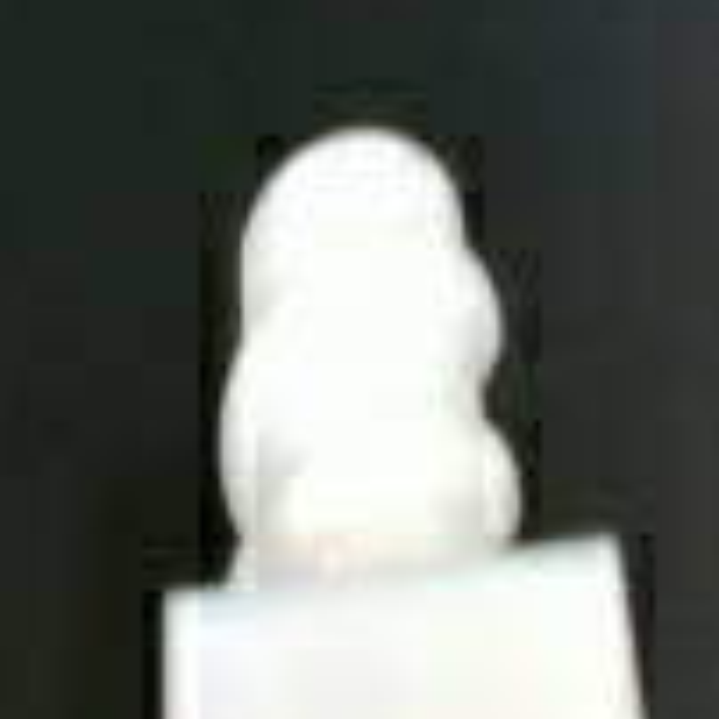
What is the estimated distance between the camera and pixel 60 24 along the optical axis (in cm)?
13.3

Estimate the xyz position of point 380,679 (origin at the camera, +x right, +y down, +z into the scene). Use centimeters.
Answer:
(0.1, 1.0, 6.2)

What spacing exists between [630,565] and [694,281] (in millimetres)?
23

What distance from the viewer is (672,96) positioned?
0.445 feet

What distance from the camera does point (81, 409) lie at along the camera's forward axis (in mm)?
116

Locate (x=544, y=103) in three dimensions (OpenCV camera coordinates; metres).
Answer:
(0.022, -0.017, 0.134)

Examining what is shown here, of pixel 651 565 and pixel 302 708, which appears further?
pixel 651 565

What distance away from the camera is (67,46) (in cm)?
13.3

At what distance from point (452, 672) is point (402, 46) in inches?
3.12

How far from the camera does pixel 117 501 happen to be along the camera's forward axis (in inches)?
4.46

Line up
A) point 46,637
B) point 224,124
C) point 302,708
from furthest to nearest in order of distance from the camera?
point 224,124 > point 46,637 > point 302,708

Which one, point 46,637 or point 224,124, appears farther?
point 224,124

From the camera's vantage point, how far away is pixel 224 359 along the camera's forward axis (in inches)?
4.71

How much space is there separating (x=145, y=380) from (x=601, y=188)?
5.3 centimetres

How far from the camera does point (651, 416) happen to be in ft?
0.397

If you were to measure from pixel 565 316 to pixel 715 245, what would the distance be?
19mm

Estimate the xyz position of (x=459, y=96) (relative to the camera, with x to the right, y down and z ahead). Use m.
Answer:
(0.012, -0.018, 0.133)

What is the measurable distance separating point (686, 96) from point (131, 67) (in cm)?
6.6

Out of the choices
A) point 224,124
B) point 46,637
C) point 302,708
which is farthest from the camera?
point 224,124

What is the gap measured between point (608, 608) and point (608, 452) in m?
0.056

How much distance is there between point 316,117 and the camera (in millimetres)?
131

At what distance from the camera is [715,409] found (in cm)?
12.2

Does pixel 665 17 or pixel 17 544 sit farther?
pixel 665 17
